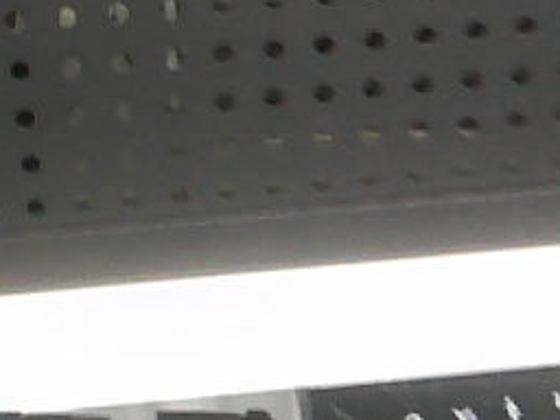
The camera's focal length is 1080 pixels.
The z-distance from the camera to the point at 99,200 is 35.7 centimetres.
Measured in 3D, the distance from the point at 547,106 to the point at 313,287 is 9.7 centimetres.
The z-distance from the camera to the point at 366,1 is 34.3 centimetres.
Measured from the camera, the point at 495,47 is 35.8 centimetres away.
Measured from the camera, the point at 547,106 is 37.1 centimetres away.
